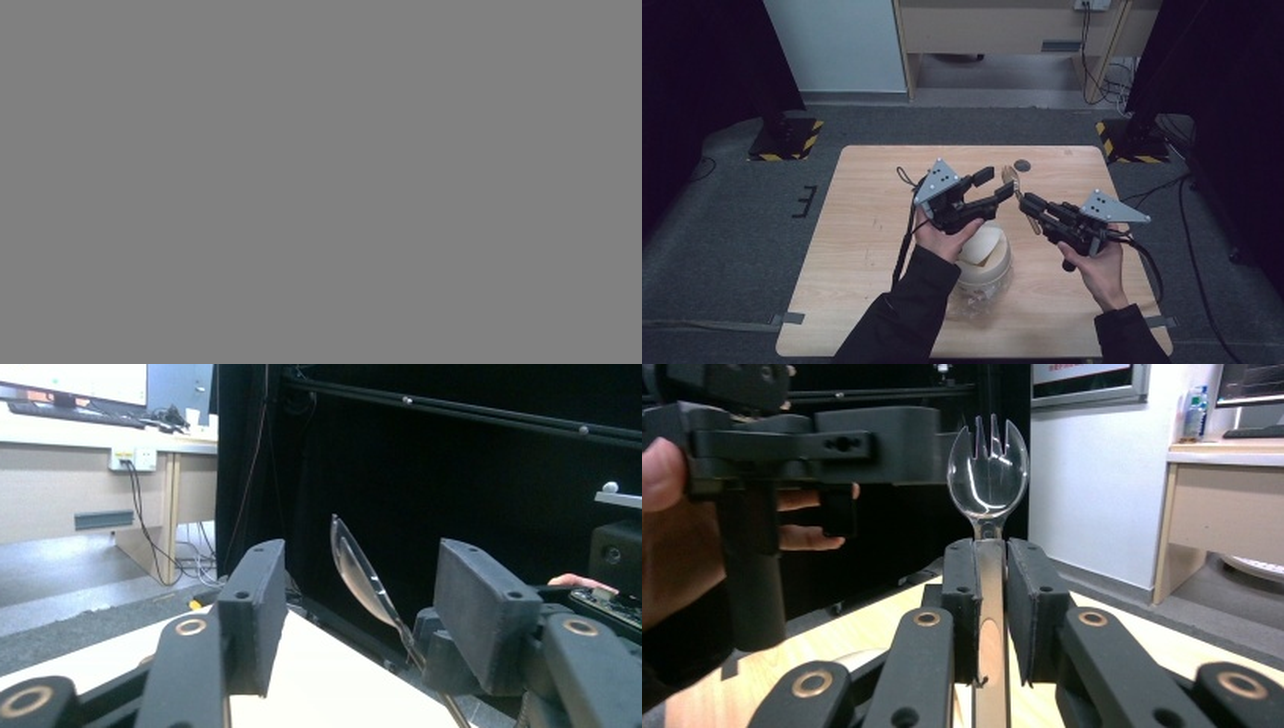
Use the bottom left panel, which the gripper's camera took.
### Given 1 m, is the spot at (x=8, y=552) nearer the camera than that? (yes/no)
No.

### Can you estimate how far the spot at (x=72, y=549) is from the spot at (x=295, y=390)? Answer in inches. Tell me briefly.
Measured in 3D, the distance from the spot at (x=295, y=390) to the spot at (x=72, y=549) is 56.0 in.

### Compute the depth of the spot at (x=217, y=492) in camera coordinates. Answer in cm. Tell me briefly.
The distance from the camera to the spot at (x=217, y=492) is 140.9 cm.

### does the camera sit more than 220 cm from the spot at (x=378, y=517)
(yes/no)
No.

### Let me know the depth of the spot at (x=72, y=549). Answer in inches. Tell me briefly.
Seen from the camera, the spot at (x=72, y=549) lies at a depth of 70.1 in.

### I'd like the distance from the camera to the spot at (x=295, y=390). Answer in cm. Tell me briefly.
The estimated depth of the spot at (x=295, y=390) from the camera is 133.7 cm.

